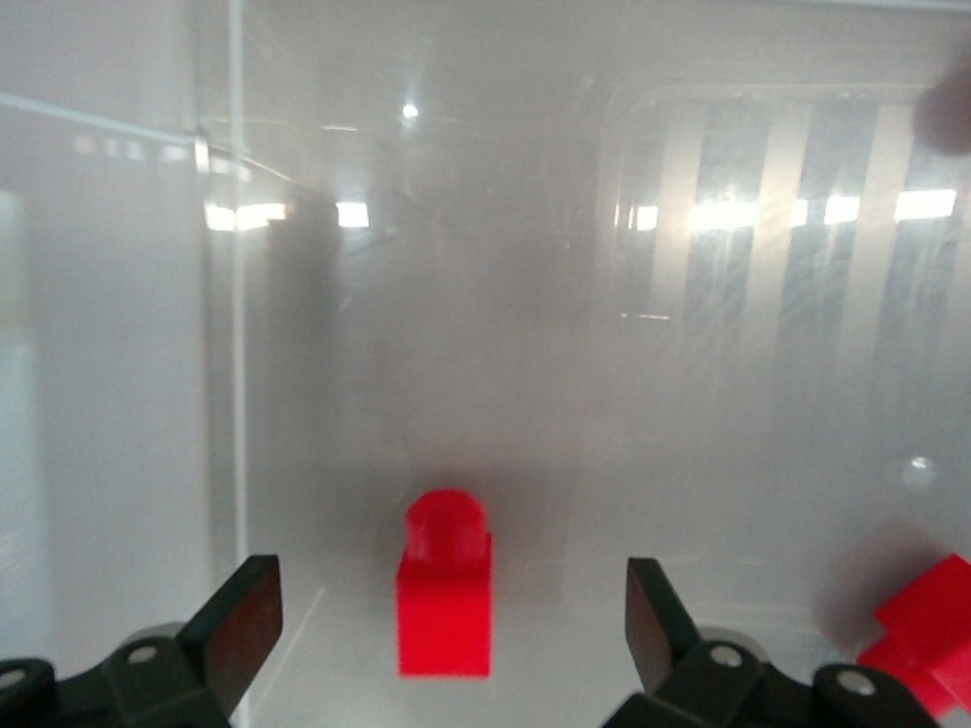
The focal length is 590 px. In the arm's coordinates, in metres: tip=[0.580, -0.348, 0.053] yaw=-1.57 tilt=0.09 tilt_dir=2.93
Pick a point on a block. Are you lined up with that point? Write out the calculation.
Block: at (445, 586)
Where the gripper would land: (460, 544)
Offset right in the picture ≈ -0.005 m
Offset up in the picture ≈ -0.010 m
Picture right, in the arm's axes = (cos(yaw), sin(yaw)) = (cos(-1.57), sin(-1.57)) = (0.001, -1.000)
Picture up, in the arm's axes = (-sin(yaw), cos(yaw)) = (1.000, 0.001)
Move = offset right × picture right + offset up × picture up = -0.005 × (0.001, -1.000) + (-0.010) × (1.000, 0.001) = (-0.010, 0.005) m
New position = tip + move = (0.580, -0.348) + (-0.010, 0.005) = (0.570, -0.343) m
Length of the move = √((-0.010)² + 0.005²) = 0.011 m
Lined up (within 0.02 m)? 0.011 < 0.02, so yes
